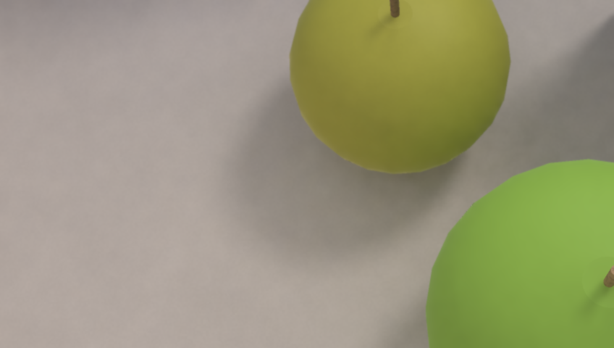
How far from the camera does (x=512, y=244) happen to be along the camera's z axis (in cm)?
23.4

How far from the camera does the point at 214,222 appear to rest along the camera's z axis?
320 mm

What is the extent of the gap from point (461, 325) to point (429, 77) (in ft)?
0.228

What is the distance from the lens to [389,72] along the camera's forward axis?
0.879 feet

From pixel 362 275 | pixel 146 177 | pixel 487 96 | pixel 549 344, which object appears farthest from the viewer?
pixel 146 177

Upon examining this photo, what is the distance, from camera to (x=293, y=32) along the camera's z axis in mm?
341

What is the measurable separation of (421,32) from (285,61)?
7.9 centimetres

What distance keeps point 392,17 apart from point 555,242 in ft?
0.260

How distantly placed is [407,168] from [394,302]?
4.4 centimetres

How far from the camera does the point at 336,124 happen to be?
0.280 m

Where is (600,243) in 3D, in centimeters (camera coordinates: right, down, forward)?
(6.7, 1.6, 22.7)

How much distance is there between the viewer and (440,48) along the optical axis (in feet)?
0.880

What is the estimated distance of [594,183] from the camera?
23.8 centimetres

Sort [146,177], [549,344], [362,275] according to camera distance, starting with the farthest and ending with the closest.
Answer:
[146,177]
[362,275]
[549,344]

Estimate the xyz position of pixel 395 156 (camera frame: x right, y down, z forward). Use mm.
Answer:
(25, -5, 282)

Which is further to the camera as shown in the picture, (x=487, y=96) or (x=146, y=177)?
(x=146, y=177)

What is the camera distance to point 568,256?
0.744 feet

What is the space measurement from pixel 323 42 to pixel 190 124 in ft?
0.246

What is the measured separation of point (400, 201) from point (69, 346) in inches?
4.49

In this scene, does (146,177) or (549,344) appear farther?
(146,177)

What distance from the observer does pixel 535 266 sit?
8.98 inches

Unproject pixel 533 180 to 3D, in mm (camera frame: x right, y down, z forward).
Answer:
(56, 2, 247)

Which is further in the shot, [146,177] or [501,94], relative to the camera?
[146,177]
